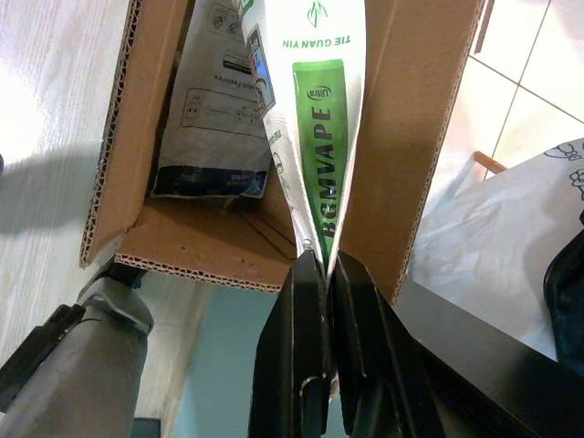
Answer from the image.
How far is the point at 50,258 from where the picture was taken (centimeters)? 54.5 cm
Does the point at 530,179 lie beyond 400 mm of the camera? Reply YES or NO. YES
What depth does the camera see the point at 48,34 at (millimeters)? 499 mm
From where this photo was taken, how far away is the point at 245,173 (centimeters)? 51.5 cm
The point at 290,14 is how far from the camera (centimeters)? 11.4 cm
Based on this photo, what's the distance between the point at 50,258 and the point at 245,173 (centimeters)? 31.8 cm
